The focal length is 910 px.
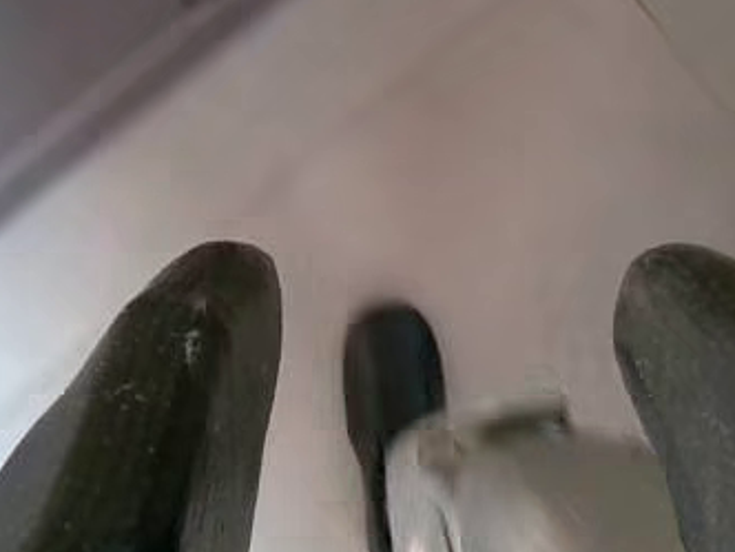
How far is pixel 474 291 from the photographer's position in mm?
641

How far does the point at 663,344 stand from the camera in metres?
0.089

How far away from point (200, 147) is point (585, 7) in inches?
11.69

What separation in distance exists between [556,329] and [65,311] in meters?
0.345

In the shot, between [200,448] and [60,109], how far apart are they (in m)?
0.595

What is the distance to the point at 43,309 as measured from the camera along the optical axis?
623mm

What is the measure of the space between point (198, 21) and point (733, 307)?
23.04 inches

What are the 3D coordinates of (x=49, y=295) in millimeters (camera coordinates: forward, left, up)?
(623, 219, -12)

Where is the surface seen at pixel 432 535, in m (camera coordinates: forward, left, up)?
(0.323, -0.023, -0.091)

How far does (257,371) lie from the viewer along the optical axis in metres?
0.090

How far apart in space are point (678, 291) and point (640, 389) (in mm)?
16

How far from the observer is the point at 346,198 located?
0.632m

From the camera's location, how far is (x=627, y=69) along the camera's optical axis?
647 millimetres

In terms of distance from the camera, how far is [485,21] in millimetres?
634

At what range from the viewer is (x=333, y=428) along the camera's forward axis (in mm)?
636

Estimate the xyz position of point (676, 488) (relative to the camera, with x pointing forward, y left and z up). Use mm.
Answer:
(90, -31, -21)

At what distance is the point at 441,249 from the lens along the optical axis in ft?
2.094
